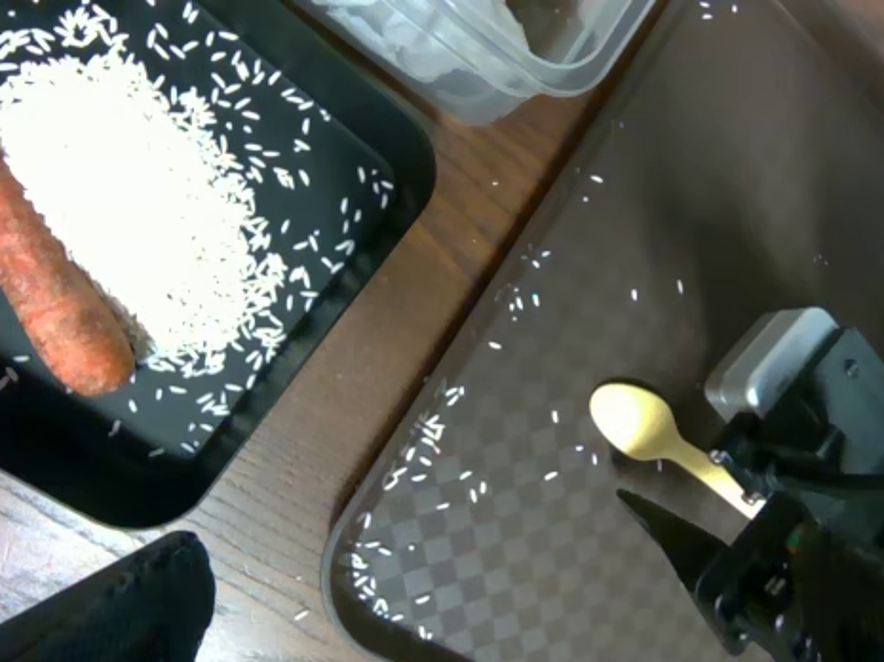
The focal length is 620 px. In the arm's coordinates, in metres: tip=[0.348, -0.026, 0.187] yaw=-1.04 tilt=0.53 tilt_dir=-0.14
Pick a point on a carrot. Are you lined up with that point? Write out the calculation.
Carrot: at (73, 330)
Where the gripper would land: (347, 396)
Offset right in the picture ≈ -0.099 m
Offset up in the picture ≈ 0.031 m
Picture right, in the arm's axes = (cos(yaw), sin(yaw)) = (cos(-1.04), sin(-1.04)) = (0.506, -0.862)
Picture up, in the arm's axes = (-sin(yaw), cos(yaw)) = (0.862, 0.506)
Move = offset right × picture right + offset up × picture up = -0.099 × (0.506, -0.862) + 0.031 × (0.862, 0.506) = (-0.023, 0.101) m
Goal = tip + move = (0.348, -0.026) + (-0.023, 0.101) = (0.325, 0.075) m
Distance to move = √((-0.023)² + 0.101²) = 0.104 m
Lined up (within 0.02 m)? 0.104 ≥ 0.02, so no
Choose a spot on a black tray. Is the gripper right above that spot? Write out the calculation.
Black tray: at (134, 482)
Where the gripper would land: (347, 396)
Offset right in the picture ≈ -0.085 m
Offset up in the picture ≈ -0.031 m
Picture right, in the arm's axes = (cos(yaw), sin(yaw)) = (cos(-1.04), sin(-1.04)) = (0.506, -0.862)
Picture up, in the arm's axes = (-sin(yaw), cos(yaw)) = (0.862, 0.506)
Move = offset right × picture right + offset up × picture up = -0.085 × (0.506, -0.862) + (-0.031) × (0.862, 0.506) = (-0.070, 0.058) m
Goal = tip + move = (0.348, -0.026) + (-0.070, 0.058) = (0.278, 0.032) m
Distance to move = √((-0.070)² + 0.058²) = 0.091 m
Lined up (within 0.02 m)? 0.091 ≥ 0.02, so no
